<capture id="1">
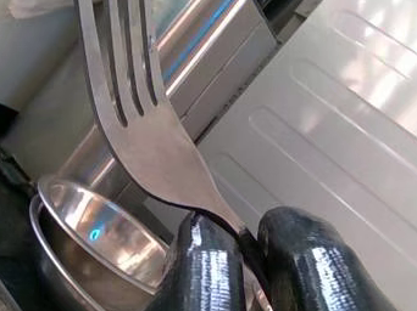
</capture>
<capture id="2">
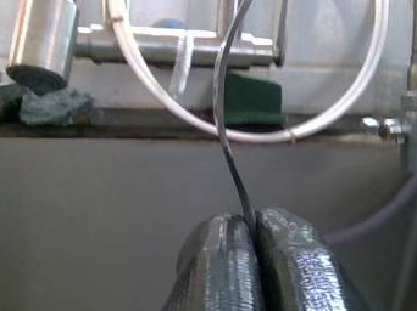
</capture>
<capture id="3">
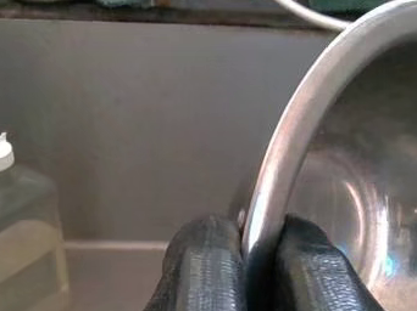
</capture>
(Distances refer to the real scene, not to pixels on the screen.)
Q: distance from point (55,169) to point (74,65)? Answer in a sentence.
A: The direct distance between point (55,169) and point (74,65) works out to 3.7 inches.
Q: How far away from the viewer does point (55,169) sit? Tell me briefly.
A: Point (55,169) is at a depth of 16.1 inches.
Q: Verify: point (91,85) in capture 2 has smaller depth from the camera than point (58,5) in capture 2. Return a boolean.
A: false
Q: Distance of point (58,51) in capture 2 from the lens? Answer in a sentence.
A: From where the picture was taken, point (58,51) in capture 2 is about 7.4 inches away.
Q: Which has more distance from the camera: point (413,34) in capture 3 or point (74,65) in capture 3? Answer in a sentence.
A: Ranking point (74,65) in capture 3 and point (413,34) in capture 3 by depth, the farther comes out as point (74,65) in capture 3.
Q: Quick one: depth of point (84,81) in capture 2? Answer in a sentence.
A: The z-distance from the camera to point (84,81) in capture 2 is 16.8 inches.
